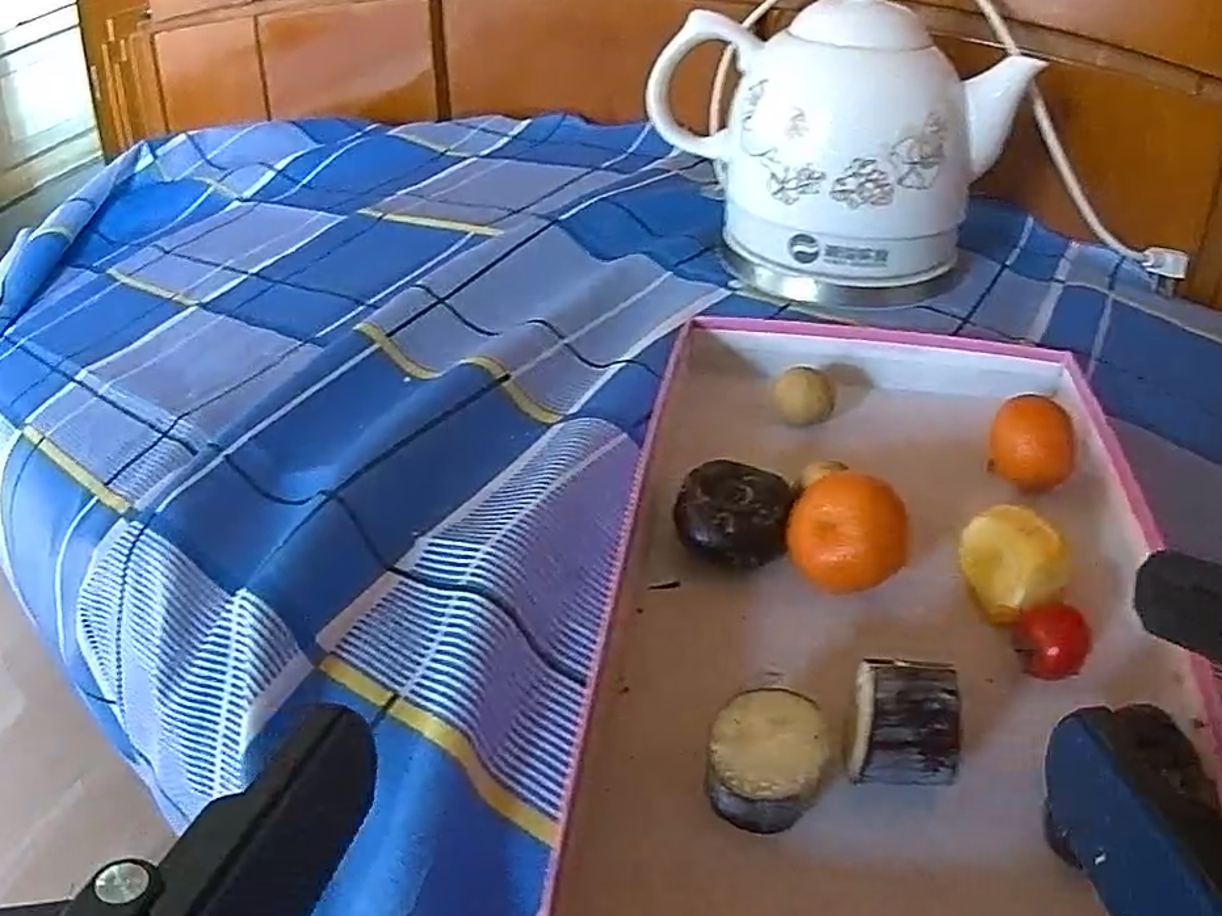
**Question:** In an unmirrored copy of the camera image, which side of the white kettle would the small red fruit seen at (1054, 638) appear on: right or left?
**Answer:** Right.

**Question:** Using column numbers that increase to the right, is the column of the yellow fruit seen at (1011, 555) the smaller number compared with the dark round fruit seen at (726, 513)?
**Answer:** No.

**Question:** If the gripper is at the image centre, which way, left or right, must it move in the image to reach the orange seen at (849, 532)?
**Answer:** Right.

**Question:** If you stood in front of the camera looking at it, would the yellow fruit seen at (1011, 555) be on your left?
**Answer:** Yes.

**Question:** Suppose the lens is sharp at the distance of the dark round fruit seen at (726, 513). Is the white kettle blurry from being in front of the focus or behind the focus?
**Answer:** Behind the focus.

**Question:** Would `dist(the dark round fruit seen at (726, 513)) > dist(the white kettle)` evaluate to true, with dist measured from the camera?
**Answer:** No.

